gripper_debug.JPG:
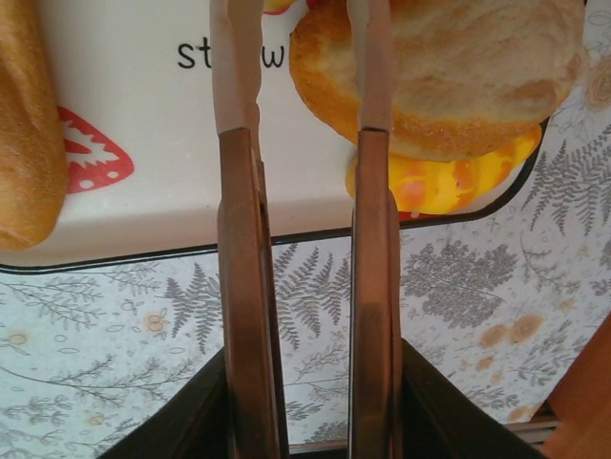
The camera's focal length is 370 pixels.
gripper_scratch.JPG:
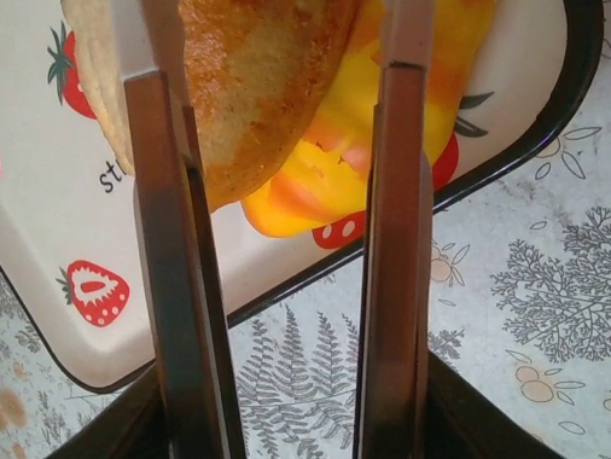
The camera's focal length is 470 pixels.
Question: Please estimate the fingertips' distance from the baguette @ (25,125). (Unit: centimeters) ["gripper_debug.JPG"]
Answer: 13.5 cm.

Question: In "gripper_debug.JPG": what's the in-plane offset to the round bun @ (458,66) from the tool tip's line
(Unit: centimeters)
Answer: 5.8 cm right and 6.5 cm up.

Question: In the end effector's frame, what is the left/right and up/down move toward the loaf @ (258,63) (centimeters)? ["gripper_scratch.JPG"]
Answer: 1.0 cm left and 5.0 cm up.

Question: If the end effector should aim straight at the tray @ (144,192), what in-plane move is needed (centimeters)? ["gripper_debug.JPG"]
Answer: 9.1 cm left and 0.0 cm up.

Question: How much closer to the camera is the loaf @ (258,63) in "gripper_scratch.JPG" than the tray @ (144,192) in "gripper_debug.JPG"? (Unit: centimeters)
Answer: 7.4 cm.

